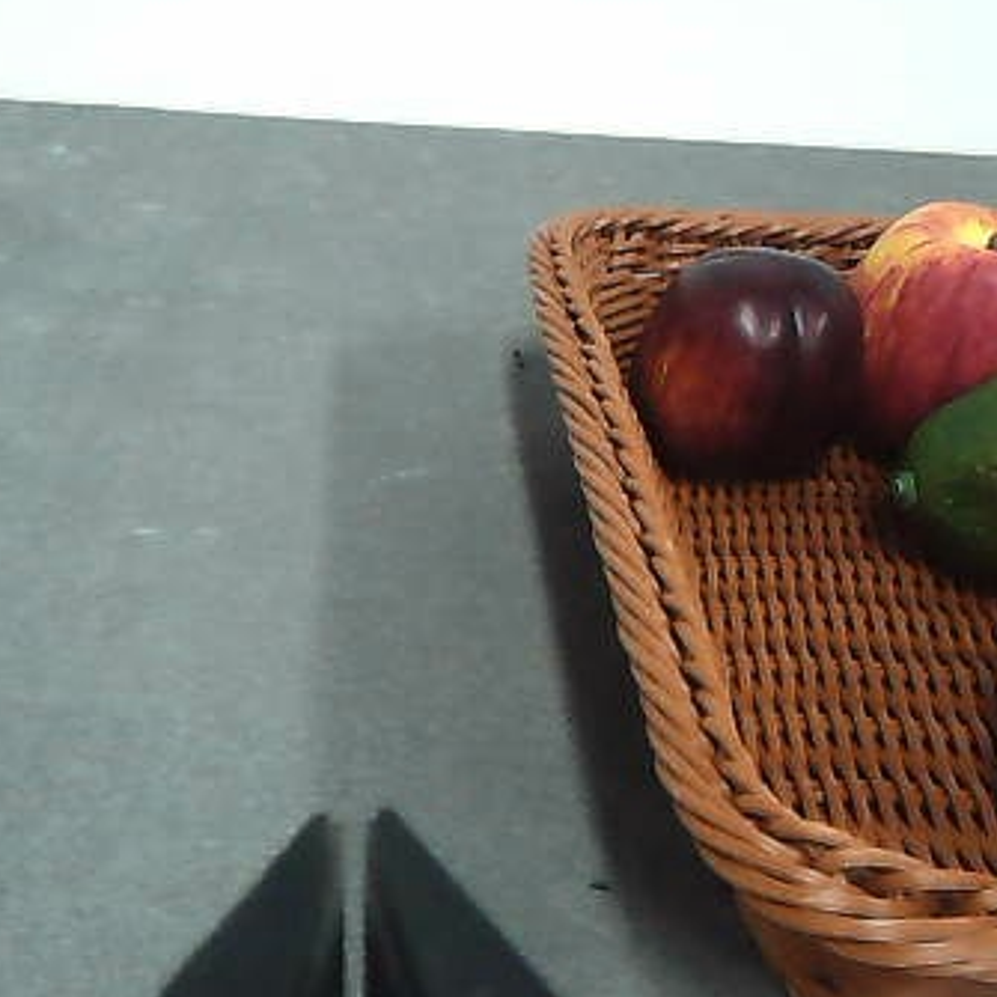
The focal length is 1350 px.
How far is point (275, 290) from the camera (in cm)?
51.5
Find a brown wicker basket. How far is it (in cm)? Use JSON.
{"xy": [825, 683], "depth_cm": 31.5}
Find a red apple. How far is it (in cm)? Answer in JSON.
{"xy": [971, 290], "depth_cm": 36.3}
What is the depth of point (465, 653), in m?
0.332
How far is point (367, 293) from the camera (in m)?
0.520
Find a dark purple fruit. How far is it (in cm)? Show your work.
Position in the image: (745, 376)
Edges: (635, 363), (861, 363)
Apparent size = 861 − 635 = 226 px
Real size ≈ 6.1 cm
Depth = focal length × real size / apparent size = 1350 × 6.1 / 226 = 36.4 cm
